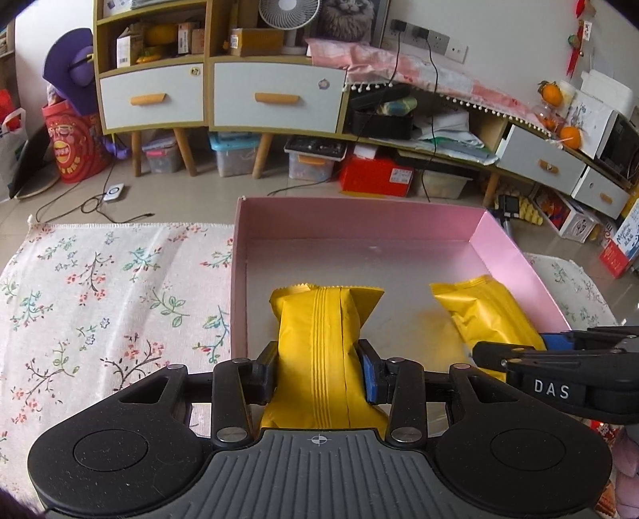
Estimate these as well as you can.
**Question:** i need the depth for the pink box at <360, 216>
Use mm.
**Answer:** 252 mm

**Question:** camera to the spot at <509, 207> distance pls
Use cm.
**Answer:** 82.8 cm

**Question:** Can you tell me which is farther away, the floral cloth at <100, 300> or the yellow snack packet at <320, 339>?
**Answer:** the floral cloth

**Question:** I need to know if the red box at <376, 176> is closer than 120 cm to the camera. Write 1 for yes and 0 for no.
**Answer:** 1

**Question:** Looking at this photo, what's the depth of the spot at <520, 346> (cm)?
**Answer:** 14.2 cm

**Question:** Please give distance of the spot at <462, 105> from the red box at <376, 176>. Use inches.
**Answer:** 15.8 in

